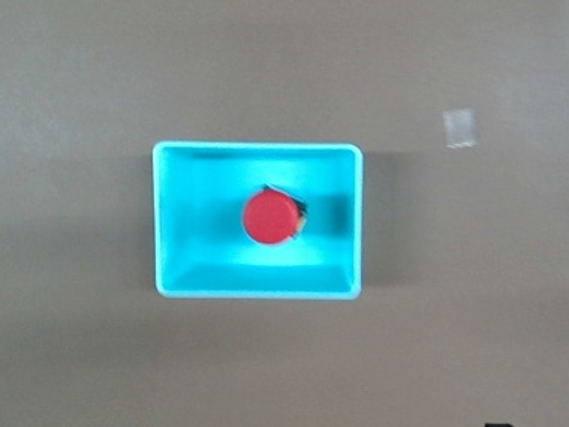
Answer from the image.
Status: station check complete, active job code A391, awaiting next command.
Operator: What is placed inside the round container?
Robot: The container is rectangular; it holds a red-topped object.
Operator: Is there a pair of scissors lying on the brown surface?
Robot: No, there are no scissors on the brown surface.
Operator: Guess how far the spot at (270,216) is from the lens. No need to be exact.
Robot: 401 mm.
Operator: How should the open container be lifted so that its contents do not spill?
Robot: Keep it level while lifting.
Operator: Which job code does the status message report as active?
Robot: Job code A391.
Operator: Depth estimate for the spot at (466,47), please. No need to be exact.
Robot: 452 mm.
